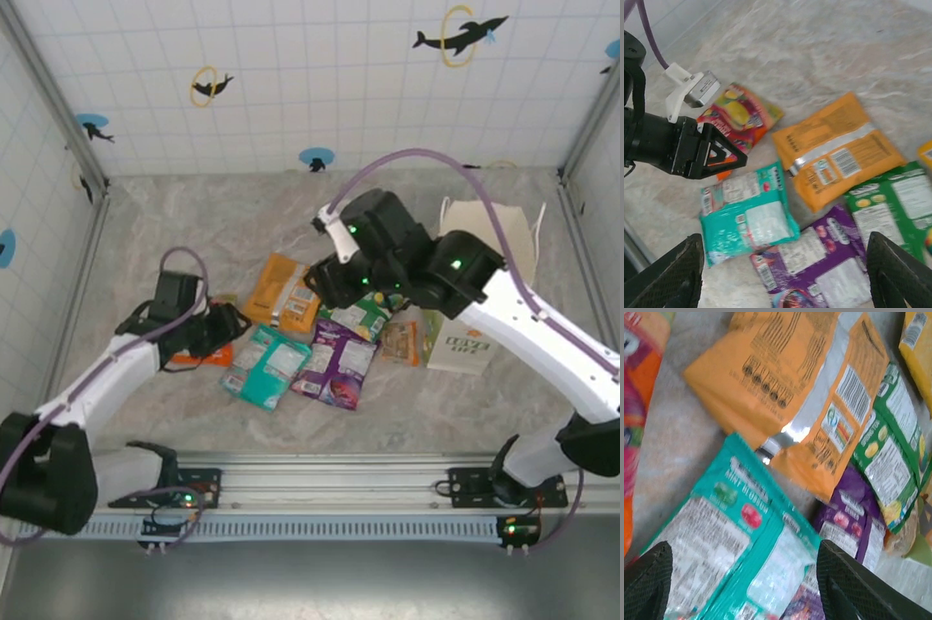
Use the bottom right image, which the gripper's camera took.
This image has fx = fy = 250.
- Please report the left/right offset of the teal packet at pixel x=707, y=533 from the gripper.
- 23 mm to the left
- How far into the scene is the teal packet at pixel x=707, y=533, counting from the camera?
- 155 mm
